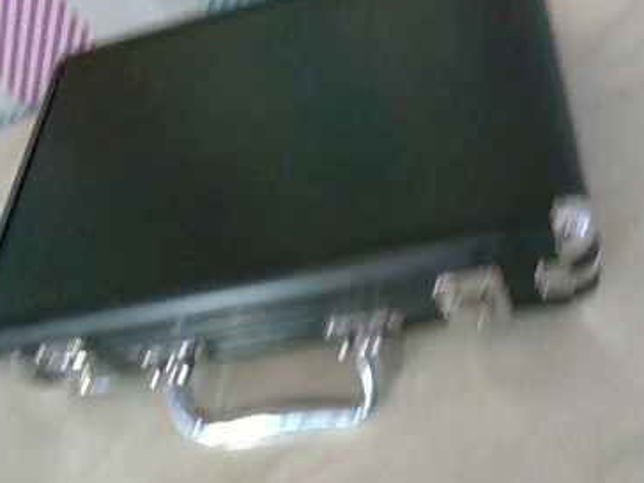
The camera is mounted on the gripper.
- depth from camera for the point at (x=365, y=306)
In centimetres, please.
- Close to 29.5 cm.
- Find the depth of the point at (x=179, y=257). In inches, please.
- About 12.4 in from the camera.
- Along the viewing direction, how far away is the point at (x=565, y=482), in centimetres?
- 26.1 cm from the camera.
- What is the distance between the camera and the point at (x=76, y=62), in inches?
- 17.3 in, roughly.
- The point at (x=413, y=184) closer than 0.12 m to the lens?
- no
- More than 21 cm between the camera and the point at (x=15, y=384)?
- yes
